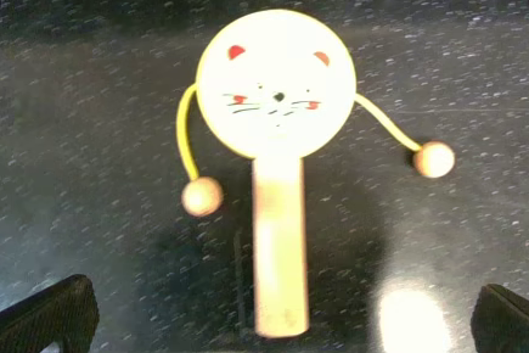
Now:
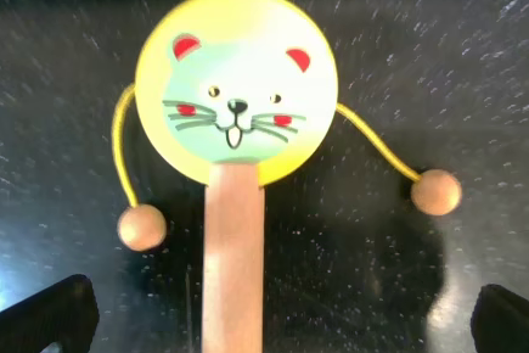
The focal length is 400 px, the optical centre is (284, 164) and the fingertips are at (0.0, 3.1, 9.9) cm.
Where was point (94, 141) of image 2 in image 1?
[160, 131]
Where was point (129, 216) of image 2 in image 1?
[191, 188]
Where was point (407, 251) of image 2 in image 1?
[414, 211]
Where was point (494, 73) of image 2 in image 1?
[469, 69]
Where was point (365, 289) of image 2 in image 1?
[382, 244]
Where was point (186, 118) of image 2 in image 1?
[240, 106]
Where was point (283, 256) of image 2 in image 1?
[314, 220]
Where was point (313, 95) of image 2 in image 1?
[336, 86]
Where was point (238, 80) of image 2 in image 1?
[278, 77]
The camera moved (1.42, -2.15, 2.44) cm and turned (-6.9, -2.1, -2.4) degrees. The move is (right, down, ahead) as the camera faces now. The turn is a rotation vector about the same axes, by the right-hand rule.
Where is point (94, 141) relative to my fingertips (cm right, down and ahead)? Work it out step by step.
Match in image 1: (160, 131)
Lens distortion: small
Without the rotation = (160, 131) rotated by (6.9, 2.1, 2.4) degrees = (176, 77)
Parallax in x = 176 − 94 = 82 px
Pixels from centre = 176 − 284 = -108 px
Depth = (focal length × move right − pixels from centre × move ahead) ÷ parallax = (400 × 1.42 − (-108) × 2.44) ÷ 82 = (568 − (-263.52)) ÷ 82 = 831.52 ÷ 82 = 10.1 cm
Right of the camera = (x − centre x) × depth ÷ focal length = (94 − 284) × 10.1 ÷ 400 = -4.8 cm
Down from the camera = (y − centre y) × depth ÷ focal length = (141 − 164) × 10.1 ÷ 400 = -0.6 cm
From the fingertips = (right, down, depth) − fingertips = (-4.8, -0.6, 10.1) − (0.0, 3.1, 9.9) = (-4.8, -3.7, 0.2) cm
Between the fingers? no
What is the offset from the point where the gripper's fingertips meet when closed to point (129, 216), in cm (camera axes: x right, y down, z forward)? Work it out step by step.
Match in image 1: (191, 188)
Lens distortion: small
Without the rotation = (191, 188) rotated by (6.9, 2.1, 2.4) degrees = (206, 136)
Parallax in y = 136 − 216 = -80 px
Pixels from centre = 136 − 164 = -28 px
Depth = (focal length × move down − pixels from centre × move ahead) ÷ parallax = (400 × (-2.15) − (-28) × 2.44) ÷ (-80) = (-860 − (-68.32)) ÷ (-80) = -791.68 ÷ (-80) = 9.9 cm
Right of the camera = (x − centre x) × depth ÷ focal length = (129 − 284) × 9.9 ÷ 400 = -3.8 cm
Down from the camera = (y − centre y) × depth ÷ focal length = (216 − 164) × 9.9 ÷ 400 = 1.3 cm
From the fingertips = (right, down, depth) − fingertips = (-3.8, 1.3, 9.9) − (0.0, 3.1, 9.9) = (-3.8, -1.8, 0.0) cm
Between the fingers? maybe
